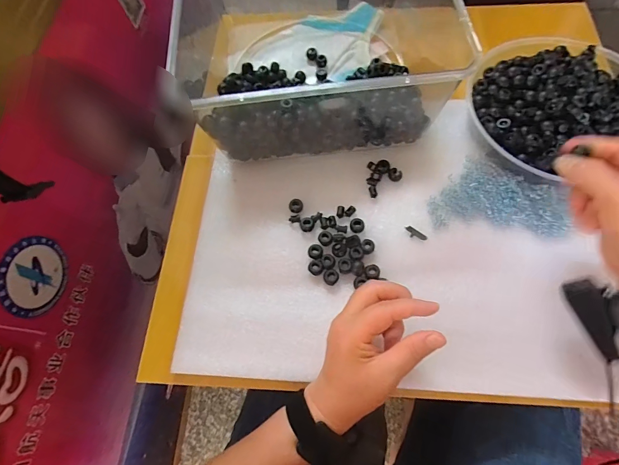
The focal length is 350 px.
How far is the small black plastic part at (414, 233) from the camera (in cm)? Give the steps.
Edges: (404, 227), (425, 240)
True size ≈ 3.0 cm
Apparent size = √((425 - 404)² + (240 - 227)²) = 25 px
Depth = focal length · true size / apparent size = 350 · 3.0 / 25 = 42.0 cm
